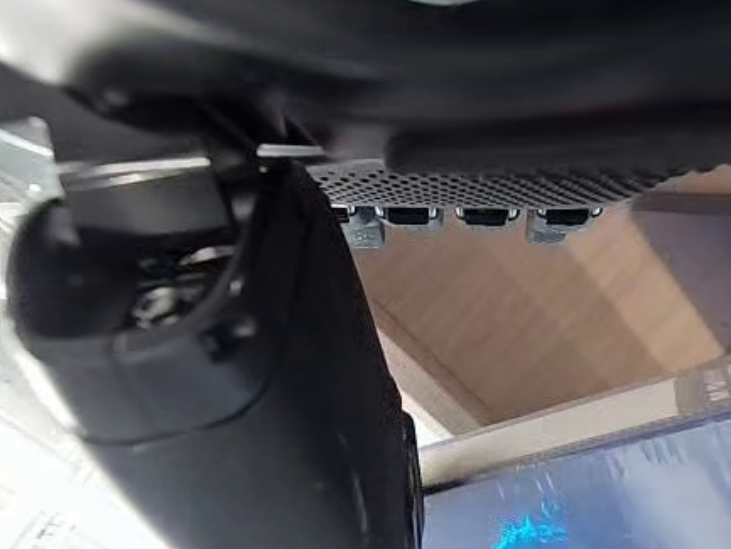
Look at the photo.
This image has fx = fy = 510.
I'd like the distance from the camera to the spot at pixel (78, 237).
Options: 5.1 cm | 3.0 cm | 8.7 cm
5.1 cm
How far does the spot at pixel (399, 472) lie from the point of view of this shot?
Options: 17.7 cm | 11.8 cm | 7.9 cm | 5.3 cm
7.9 cm
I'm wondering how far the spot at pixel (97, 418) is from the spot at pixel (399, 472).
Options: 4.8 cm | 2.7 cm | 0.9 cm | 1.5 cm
4.8 cm
